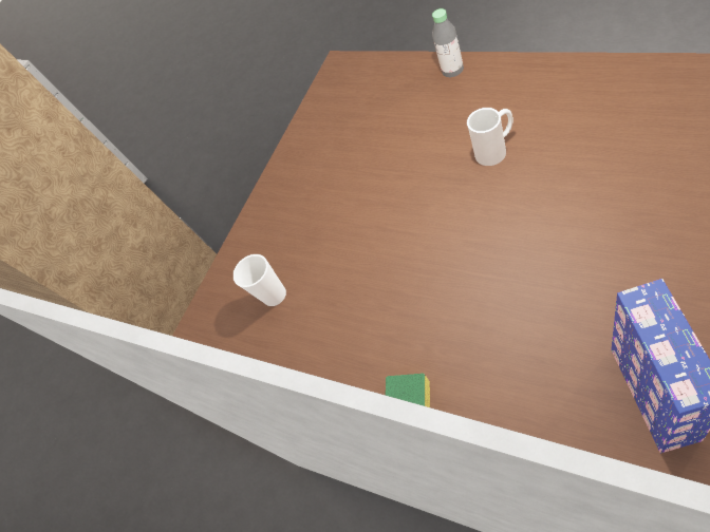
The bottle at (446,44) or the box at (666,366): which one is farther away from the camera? The bottle.
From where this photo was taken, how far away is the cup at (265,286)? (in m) 1.097 m.
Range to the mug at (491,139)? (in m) 1.099 m.
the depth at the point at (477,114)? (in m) 1.123 m.
